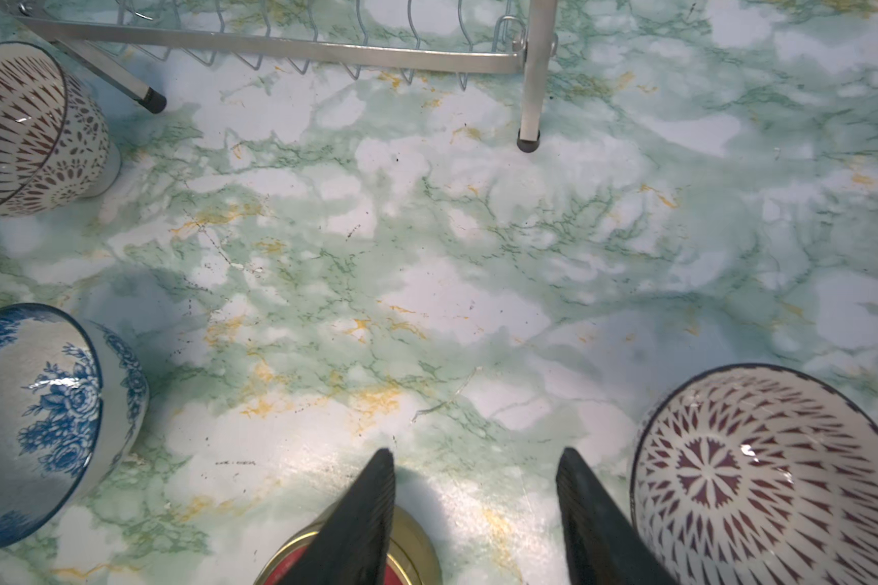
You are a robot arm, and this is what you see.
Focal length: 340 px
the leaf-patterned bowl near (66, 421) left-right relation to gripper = left
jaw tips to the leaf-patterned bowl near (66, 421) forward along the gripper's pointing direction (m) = 0.10
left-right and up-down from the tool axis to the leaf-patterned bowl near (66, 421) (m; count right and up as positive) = (-0.27, -0.09)
